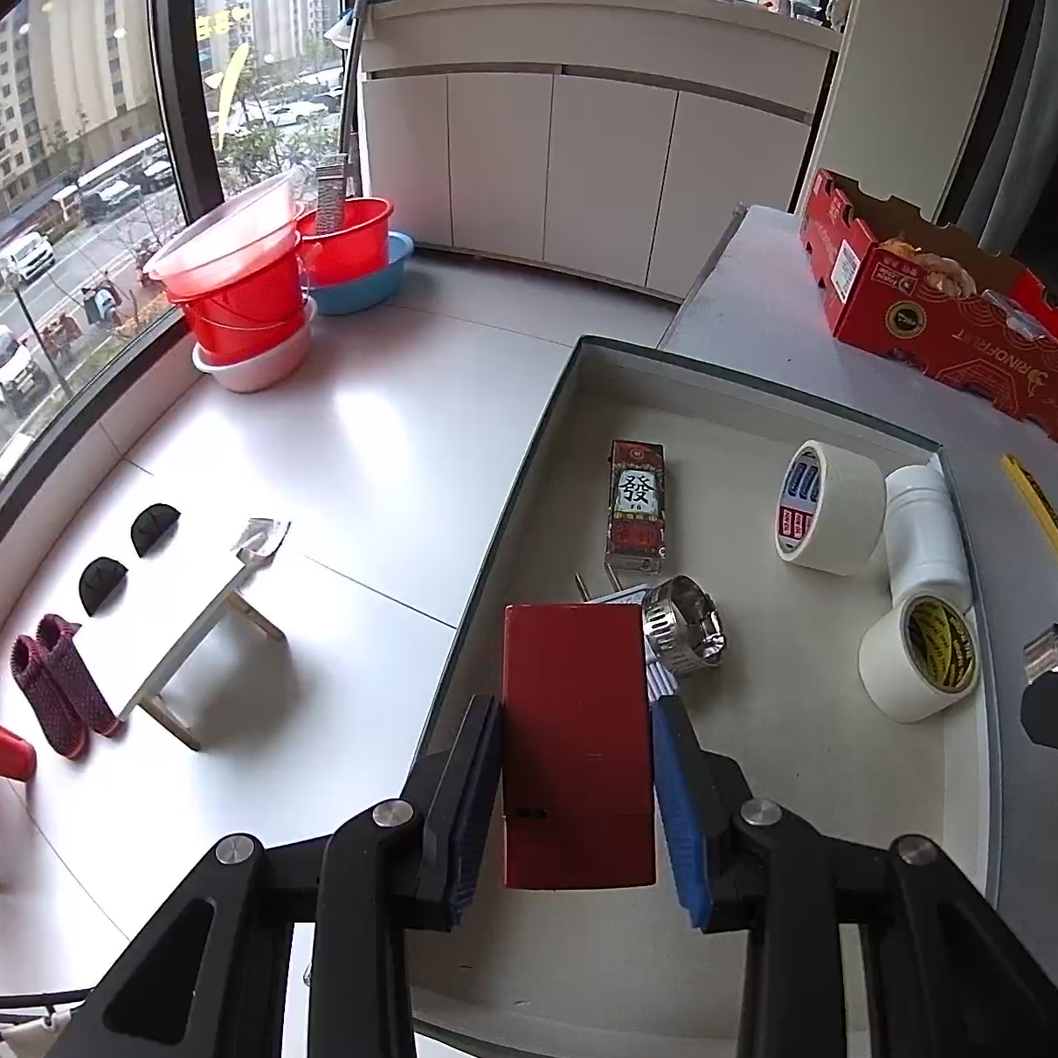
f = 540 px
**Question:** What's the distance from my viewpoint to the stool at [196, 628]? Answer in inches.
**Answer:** 22.2 inches

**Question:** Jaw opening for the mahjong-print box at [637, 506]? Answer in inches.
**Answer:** 0.9 inches

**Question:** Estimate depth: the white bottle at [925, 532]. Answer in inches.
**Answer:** 7.8 inches

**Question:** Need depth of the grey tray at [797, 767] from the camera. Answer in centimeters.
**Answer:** 17.8 centimeters

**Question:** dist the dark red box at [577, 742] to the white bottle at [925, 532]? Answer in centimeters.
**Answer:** 18.4 centimeters

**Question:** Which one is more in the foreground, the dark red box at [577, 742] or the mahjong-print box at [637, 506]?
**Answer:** The dark red box

